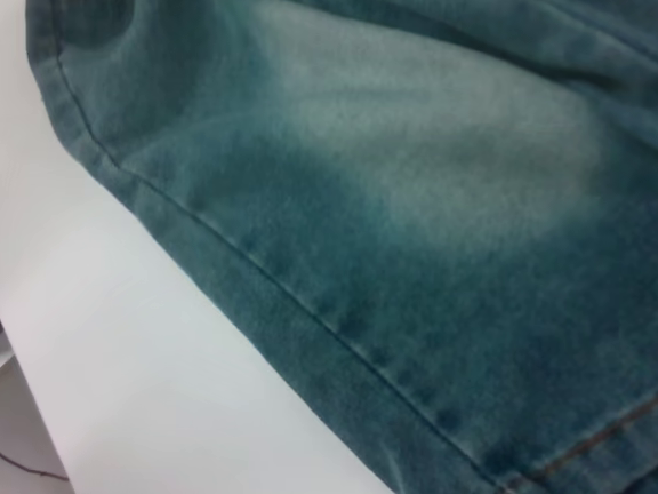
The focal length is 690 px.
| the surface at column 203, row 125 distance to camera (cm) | 32.9 |
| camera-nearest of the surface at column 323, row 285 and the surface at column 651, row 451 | surface at column 651, row 451 |
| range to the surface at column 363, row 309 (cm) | 26.8 |
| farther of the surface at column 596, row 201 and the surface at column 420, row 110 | surface at column 420, row 110 |
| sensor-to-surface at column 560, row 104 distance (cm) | 25.6 |
